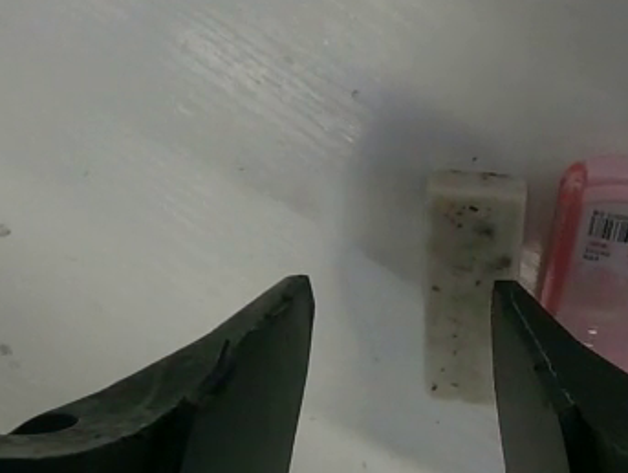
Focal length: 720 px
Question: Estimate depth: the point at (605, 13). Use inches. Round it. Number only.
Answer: 5

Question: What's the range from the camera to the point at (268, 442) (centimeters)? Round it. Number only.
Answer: 12

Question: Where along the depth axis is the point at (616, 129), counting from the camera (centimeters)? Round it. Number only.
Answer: 14

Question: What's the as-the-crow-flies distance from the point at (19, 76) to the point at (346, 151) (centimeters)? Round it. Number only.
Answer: 8

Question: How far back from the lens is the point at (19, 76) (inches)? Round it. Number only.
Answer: 7

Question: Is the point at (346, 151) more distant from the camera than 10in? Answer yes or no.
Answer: No.

